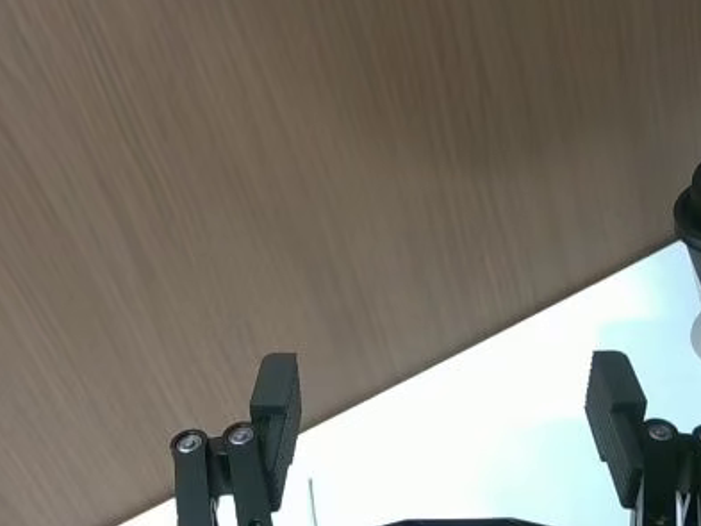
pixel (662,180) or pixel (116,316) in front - pixel (116,316)
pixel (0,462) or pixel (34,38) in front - pixel (34,38)
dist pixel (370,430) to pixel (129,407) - 13 centimeters
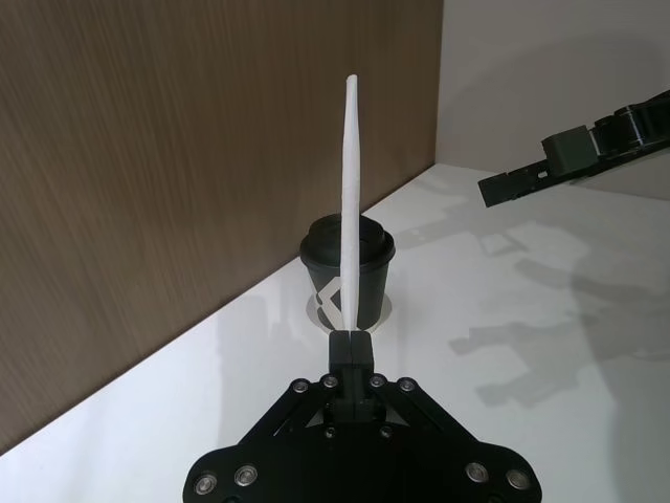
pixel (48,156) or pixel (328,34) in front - pixel (48,156)
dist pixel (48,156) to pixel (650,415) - 51 centimeters
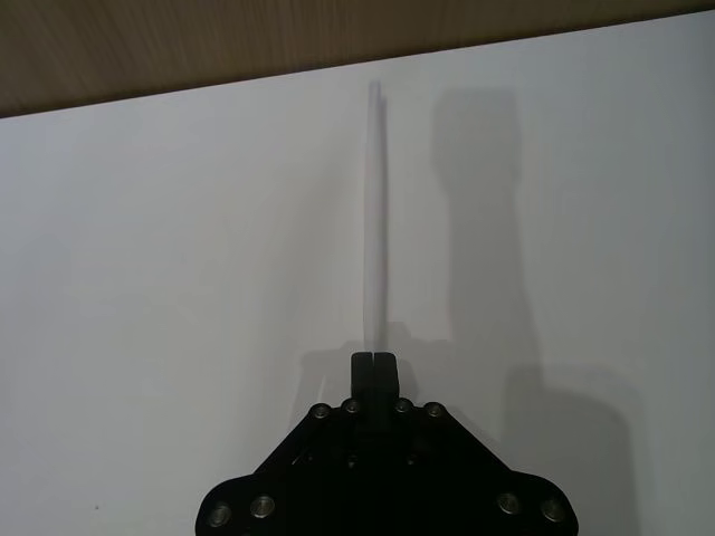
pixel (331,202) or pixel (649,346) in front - pixel (649,346)
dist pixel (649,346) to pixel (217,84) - 28 centimeters
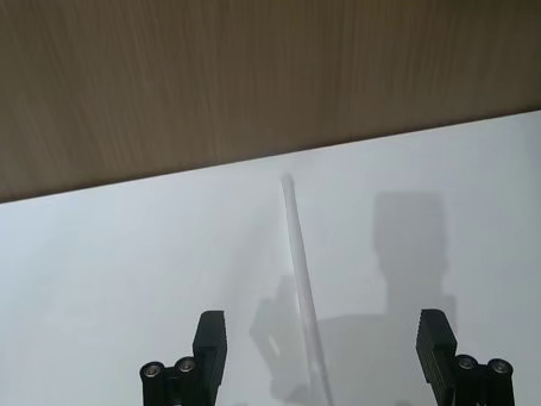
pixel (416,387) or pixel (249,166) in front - pixel (416,387)
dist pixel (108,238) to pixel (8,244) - 7 centimeters
